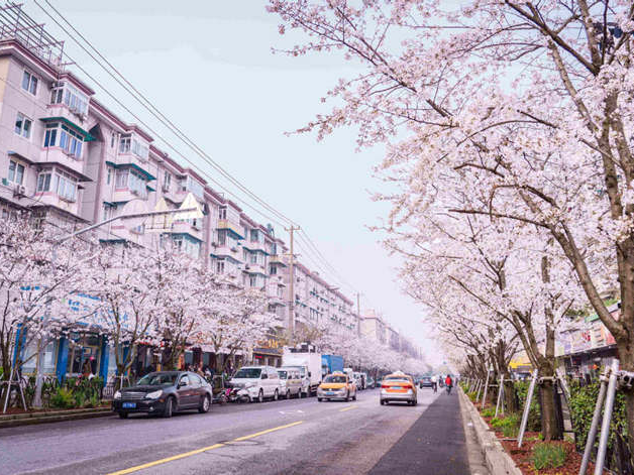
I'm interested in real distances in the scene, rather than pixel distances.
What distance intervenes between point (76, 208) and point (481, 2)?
3235 cm

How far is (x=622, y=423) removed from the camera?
22.1ft

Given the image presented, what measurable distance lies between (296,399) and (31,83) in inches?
1051

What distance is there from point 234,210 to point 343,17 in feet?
177

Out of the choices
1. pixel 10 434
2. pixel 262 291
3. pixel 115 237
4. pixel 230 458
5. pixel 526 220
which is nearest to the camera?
pixel 526 220

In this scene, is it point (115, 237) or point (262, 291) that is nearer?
point (115, 237)

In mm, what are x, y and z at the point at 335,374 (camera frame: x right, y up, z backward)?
(1205, -8956, -33769)

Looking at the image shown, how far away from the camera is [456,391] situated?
5991 centimetres

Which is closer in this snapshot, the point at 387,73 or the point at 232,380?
the point at 387,73

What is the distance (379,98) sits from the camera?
21.7 ft

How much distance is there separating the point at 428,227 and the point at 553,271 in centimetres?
340

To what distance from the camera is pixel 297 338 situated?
67140 millimetres

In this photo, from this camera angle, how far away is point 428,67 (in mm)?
6253

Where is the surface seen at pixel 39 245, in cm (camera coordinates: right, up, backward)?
(-1169, -34, -2146)

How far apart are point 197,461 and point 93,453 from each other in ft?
7.22

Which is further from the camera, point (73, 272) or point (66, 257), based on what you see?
point (66, 257)

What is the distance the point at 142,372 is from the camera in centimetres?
3600

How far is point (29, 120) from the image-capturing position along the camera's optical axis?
105 feet

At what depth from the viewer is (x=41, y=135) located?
32709 mm

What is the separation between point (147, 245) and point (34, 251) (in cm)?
1860

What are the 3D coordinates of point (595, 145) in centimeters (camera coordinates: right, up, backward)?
(312, 103, -590)

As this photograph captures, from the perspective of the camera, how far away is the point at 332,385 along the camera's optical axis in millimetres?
32230

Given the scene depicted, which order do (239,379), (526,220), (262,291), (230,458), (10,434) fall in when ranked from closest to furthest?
(526,220) < (230,458) < (10,434) < (239,379) < (262,291)
